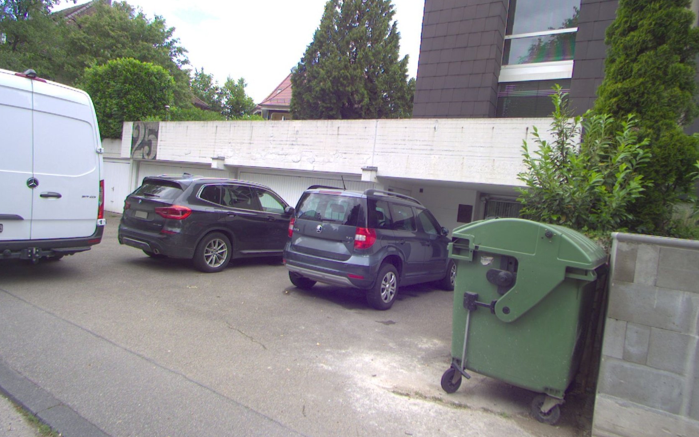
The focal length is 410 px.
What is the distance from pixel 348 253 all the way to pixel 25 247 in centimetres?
413

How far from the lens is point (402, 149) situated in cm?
954

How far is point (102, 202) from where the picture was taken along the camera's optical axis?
6.21 metres

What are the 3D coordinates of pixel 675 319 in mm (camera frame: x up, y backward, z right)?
(-613, -2556, 2058)

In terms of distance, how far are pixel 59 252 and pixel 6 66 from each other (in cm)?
1676

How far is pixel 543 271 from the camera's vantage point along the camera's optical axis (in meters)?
2.87

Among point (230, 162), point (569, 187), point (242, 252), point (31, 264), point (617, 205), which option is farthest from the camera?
point (230, 162)

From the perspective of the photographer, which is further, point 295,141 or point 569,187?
point 295,141

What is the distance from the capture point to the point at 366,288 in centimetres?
565

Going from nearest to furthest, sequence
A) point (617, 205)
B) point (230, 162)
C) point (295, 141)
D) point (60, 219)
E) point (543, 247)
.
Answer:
point (543, 247) < point (617, 205) < point (60, 219) < point (295, 141) < point (230, 162)

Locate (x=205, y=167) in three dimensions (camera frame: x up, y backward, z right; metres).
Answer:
(1.65, -14.10, -4.91)

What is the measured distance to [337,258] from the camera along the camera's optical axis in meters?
5.76

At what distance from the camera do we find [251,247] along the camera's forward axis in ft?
26.2

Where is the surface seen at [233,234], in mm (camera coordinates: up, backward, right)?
(-285, -7544, -2132)

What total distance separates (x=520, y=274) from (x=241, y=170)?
11.4 m

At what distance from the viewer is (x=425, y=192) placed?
11.6 meters

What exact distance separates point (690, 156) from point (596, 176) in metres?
0.86

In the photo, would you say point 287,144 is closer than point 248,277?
No

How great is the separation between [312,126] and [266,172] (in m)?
2.48

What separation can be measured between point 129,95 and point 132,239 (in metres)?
10.9

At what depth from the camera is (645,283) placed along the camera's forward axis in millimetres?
2639

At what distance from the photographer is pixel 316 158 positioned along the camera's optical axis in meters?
10.9

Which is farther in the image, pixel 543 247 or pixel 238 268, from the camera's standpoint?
pixel 238 268
